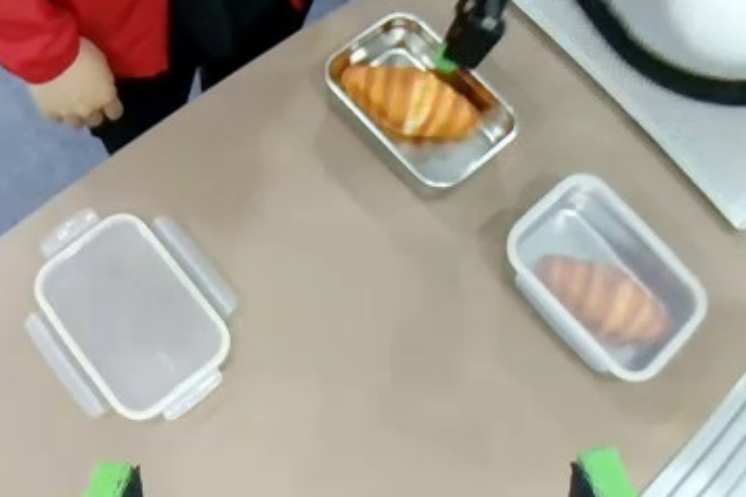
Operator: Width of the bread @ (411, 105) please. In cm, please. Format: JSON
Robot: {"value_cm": 7.3}
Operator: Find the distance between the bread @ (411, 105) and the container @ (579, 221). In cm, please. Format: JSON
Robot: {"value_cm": 21.0}
